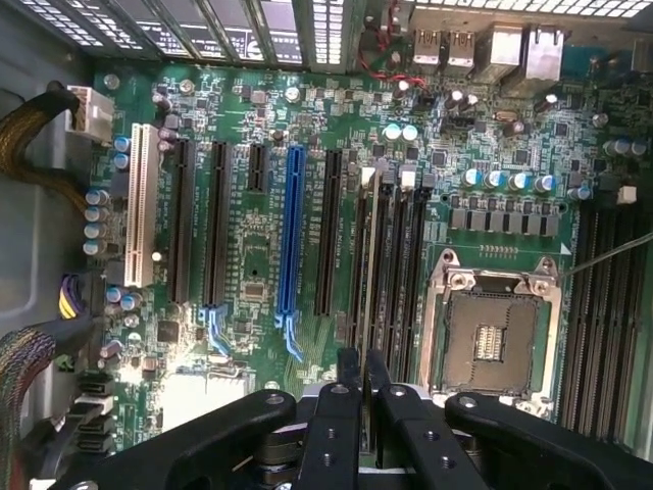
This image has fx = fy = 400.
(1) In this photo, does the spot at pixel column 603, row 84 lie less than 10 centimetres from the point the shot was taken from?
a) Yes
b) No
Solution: b
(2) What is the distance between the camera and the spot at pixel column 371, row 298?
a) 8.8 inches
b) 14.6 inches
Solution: a
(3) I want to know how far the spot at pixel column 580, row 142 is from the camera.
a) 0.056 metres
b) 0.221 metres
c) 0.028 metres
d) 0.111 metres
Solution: b
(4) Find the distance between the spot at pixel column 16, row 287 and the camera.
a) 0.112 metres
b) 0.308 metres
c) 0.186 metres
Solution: c
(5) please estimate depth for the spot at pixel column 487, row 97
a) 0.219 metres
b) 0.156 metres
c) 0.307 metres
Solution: a
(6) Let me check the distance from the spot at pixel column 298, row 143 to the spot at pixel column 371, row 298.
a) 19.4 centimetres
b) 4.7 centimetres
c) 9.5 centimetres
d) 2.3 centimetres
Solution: c
